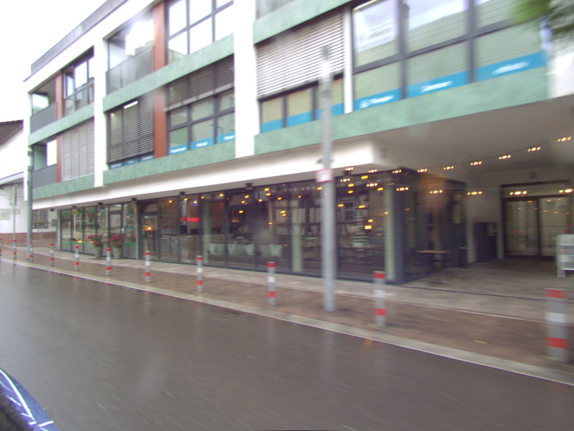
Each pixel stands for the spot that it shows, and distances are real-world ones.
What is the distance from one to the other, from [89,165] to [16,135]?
1362 centimetres

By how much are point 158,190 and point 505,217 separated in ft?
40.7

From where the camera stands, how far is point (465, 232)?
1181 centimetres

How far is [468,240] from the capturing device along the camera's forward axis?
1170 centimetres

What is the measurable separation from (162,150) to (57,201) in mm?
9326

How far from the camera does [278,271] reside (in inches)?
413

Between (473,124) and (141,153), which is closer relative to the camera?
(473,124)

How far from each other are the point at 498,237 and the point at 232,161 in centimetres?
983

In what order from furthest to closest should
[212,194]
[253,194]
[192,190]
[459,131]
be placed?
[212,194], [192,190], [253,194], [459,131]

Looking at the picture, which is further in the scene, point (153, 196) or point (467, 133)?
point (153, 196)

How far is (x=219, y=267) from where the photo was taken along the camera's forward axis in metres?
12.0

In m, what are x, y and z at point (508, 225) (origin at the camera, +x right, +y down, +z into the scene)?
(8.14, 0.34, 12.84)

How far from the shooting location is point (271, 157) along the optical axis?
902 centimetres

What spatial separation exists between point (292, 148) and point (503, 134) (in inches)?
182

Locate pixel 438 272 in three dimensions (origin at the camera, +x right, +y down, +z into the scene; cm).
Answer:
(458, 168, 1066)

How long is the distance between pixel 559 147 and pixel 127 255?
16088mm

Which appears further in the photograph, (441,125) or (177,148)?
(177,148)

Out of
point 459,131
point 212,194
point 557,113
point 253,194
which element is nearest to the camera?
point 557,113

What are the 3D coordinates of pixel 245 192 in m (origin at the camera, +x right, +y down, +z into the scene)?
(-1.34, -0.72, 11.60)

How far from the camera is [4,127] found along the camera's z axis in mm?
26809

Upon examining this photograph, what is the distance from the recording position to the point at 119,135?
13.9m

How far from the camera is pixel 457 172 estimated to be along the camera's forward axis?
1120 centimetres

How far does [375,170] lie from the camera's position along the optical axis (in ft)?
28.1
